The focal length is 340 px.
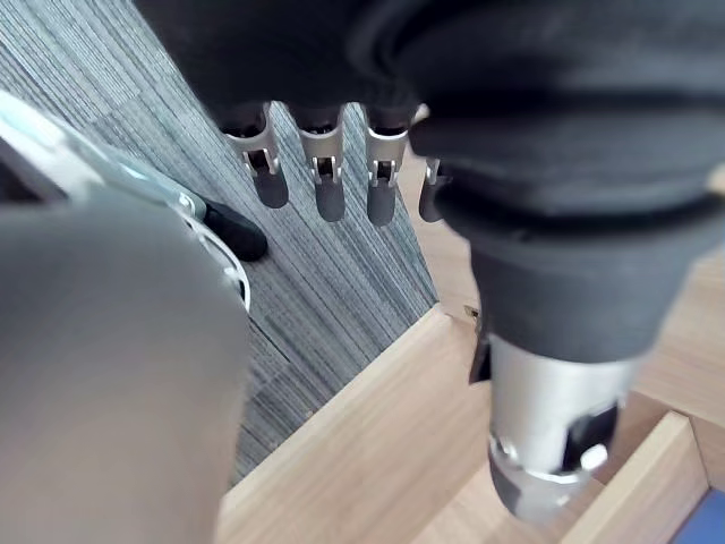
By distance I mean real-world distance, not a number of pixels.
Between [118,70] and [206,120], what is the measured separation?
0.122 metres

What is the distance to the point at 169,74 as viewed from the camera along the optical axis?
504 mm

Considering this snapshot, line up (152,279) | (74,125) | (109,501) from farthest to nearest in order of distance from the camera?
(74,125)
(152,279)
(109,501)

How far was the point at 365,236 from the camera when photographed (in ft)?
2.182

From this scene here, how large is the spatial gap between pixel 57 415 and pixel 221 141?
0.543 meters

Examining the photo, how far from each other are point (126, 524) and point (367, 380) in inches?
23.15

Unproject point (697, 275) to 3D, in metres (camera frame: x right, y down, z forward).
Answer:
(0.253, -0.004, 0.269)

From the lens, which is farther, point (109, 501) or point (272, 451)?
point (272, 451)

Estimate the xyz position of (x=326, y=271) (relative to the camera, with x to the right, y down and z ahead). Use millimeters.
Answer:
(-87, -18, 645)

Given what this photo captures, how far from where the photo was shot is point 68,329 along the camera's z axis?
10.5 centimetres

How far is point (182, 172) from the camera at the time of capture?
53.0 centimetres

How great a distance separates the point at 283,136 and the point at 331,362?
42.0cm

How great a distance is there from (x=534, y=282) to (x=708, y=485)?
51.8 centimetres

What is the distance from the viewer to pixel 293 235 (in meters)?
0.612

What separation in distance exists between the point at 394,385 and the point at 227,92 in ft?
2.126

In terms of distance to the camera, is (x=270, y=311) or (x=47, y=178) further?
(x=270, y=311)

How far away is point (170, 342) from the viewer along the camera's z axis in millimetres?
139

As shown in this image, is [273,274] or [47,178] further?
[273,274]

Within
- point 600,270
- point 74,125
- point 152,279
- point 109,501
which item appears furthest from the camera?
point 74,125

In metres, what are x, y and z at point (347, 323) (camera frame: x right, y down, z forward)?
(-0.051, 0.084, 0.678)

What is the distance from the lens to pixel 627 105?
0.039m

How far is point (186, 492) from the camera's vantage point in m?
0.128

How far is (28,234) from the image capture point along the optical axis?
0.111m
